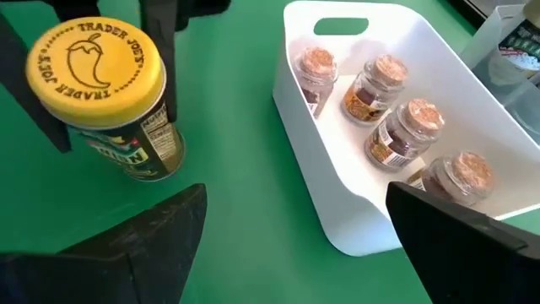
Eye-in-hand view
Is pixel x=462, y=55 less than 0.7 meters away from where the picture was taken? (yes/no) Yes.
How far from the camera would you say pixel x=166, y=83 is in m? About 0.139 meters.
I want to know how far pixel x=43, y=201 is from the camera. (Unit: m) About 0.180 meters.
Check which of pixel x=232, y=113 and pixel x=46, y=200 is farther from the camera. Pixel x=232, y=113.
